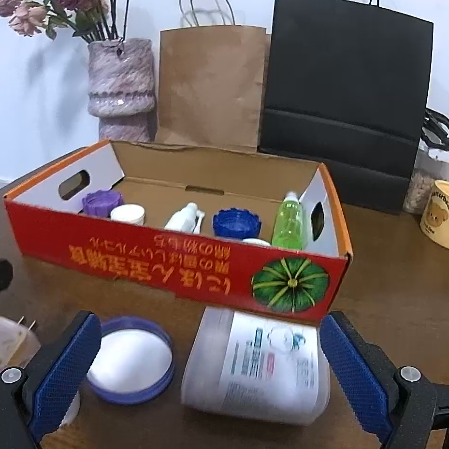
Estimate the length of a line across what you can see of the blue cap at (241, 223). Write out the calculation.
Real span ≈ 5.3 cm
Edge pixels: (213, 220), (260, 226)
Span in pixels = √((260 - 213)² + (226 - 220)²) = 47 px
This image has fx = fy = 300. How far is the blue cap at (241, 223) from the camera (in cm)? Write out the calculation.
Distance = focal length · real span / span in pixels = 300 · 5.3 / 47 = 33.8 cm
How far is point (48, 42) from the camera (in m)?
0.568
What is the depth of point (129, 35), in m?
0.514
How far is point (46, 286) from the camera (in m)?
0.251
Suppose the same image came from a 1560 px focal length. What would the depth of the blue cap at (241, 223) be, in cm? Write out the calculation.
Distance = focal length · real span / span in pixels = 1560 · 5.3 / 47 = 175.9 cm
